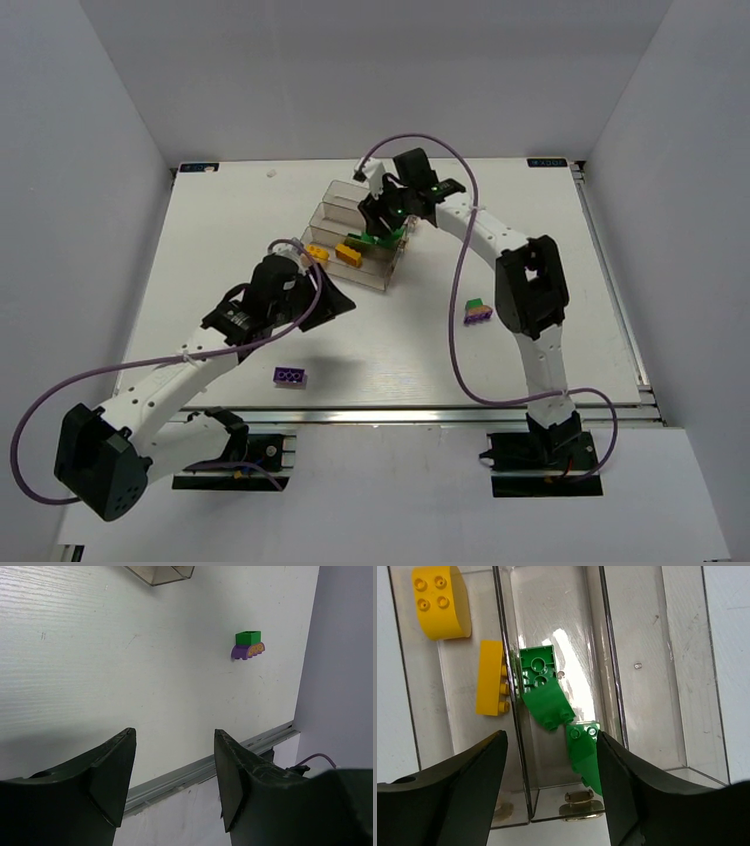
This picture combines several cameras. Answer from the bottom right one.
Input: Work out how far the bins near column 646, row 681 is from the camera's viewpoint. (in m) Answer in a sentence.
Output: From the viewpoint of this photo, the bins near column 646, row 681 is 0.248 metres away.
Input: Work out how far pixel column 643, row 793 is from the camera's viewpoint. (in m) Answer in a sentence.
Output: From the viewpoint of this photo, pixel column 643, row 793 is 0.066 metres away.
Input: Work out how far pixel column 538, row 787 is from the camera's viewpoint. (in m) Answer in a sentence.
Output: From the viewpoint of this photo, pixel column 538, row 787 is 0.243 metres away.
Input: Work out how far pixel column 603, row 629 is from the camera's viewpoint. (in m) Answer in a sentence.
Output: From the viewpoint of this photo, pixel column 603, row 629 is 0.242 metres away.
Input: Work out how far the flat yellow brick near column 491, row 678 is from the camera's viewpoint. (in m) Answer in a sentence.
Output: From the viewpoint of this photo, the flat yellow brick near column 491, row 678 is 0.210 metres away.
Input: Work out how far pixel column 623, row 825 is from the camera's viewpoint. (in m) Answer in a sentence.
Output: From the viewpoint of this photo, pixel column 623, row 825 is 0.084 metres away.
